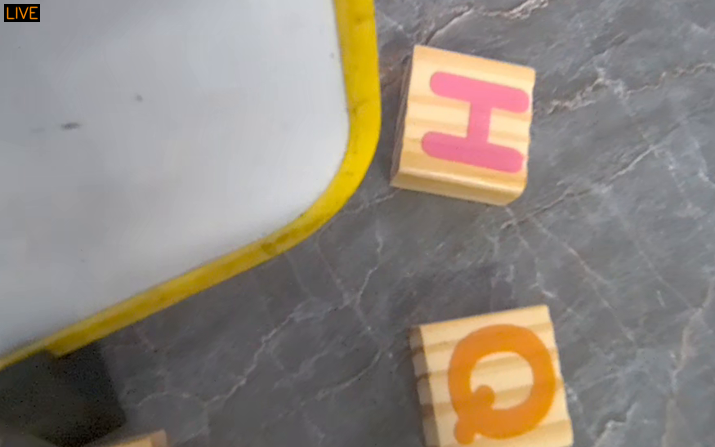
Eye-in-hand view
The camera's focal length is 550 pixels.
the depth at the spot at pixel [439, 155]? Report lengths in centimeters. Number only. 12.8
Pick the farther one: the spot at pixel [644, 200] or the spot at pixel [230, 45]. spot at pixel [644, 200]
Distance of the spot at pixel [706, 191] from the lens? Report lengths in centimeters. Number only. 15.0
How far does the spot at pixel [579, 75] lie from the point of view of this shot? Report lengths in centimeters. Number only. 15.3
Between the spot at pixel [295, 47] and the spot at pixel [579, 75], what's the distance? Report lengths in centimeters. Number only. 9.9
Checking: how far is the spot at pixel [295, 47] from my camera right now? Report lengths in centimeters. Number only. 8.2
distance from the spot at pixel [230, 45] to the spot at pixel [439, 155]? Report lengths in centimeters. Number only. 6.2
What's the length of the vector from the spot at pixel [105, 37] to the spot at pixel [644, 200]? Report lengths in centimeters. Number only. 13.3
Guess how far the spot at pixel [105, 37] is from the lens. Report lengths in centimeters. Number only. 7.0
